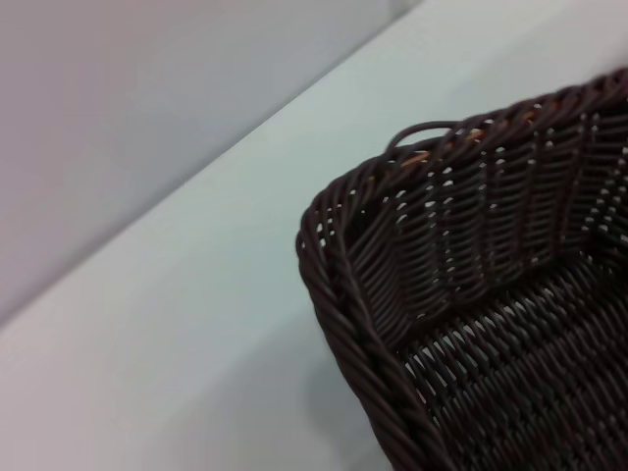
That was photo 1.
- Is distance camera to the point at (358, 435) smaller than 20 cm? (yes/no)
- No
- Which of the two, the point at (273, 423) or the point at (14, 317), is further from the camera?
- The point at (14, 317)
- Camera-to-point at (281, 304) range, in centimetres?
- ~42.8 cm
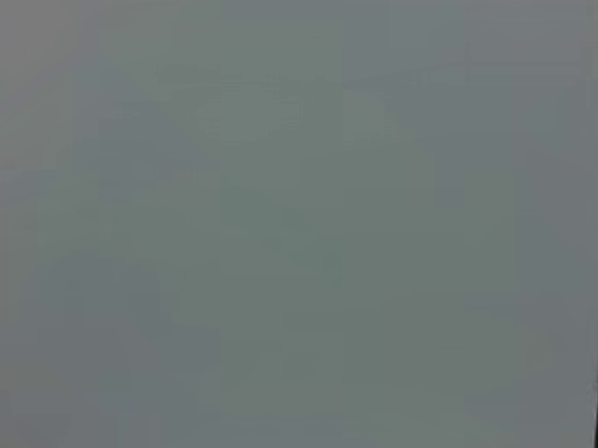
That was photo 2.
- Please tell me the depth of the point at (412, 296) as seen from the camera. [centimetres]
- ~46.4 cm
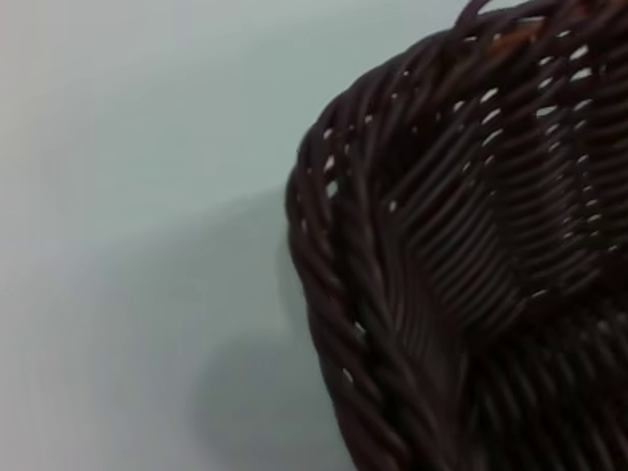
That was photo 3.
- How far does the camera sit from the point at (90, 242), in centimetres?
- ~36.9 cm
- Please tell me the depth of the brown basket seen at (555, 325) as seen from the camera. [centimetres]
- ~32.5 cm
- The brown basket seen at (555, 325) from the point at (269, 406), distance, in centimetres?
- ~9.9 cm
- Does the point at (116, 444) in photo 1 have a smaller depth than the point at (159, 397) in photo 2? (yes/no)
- Yes
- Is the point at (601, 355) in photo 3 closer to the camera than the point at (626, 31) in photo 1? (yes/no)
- Yes
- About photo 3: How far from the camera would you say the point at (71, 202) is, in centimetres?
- ~37.8 cm
